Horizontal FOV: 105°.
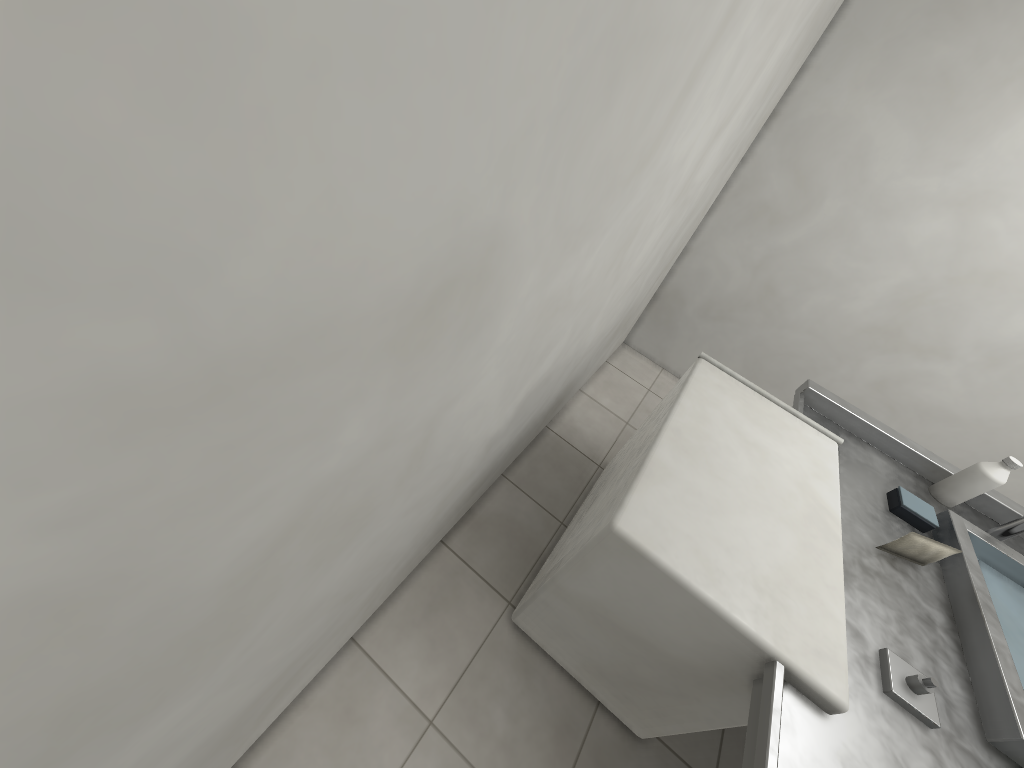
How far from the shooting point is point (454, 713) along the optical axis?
4.216ft

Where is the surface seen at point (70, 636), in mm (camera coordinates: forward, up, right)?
(334, -214, -374)

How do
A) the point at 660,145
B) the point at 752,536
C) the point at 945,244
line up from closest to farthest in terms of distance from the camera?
the point at 660,145 → the point at 752,536 → the point at 945,244

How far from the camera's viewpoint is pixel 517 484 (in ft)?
6.409

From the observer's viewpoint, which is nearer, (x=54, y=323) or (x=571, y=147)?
(x=54, y=323)

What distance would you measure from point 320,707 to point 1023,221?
340.4 cm

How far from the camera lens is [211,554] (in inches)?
16.73

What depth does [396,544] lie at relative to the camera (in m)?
1.071

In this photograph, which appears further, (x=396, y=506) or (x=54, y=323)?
(x=396, y=506)

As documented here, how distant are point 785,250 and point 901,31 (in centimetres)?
95.9

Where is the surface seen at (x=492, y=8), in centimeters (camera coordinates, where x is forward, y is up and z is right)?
(30.0, 28.6, -1.5)

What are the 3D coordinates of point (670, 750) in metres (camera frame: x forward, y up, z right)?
(1.390, -1.294, 0.560)

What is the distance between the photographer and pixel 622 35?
0.469m

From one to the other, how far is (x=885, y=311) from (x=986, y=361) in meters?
0.508

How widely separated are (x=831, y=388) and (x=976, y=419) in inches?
25.60

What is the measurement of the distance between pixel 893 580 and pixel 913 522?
332 millimetres

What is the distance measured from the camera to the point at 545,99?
42.2cm

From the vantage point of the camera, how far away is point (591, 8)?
1.293 ft

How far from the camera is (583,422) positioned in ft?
7.853

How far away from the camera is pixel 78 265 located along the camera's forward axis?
0.195 metres

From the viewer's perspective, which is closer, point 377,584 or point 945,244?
point 377,584

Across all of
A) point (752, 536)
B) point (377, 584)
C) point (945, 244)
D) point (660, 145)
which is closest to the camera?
point (660, 145)

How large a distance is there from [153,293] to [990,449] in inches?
138.32
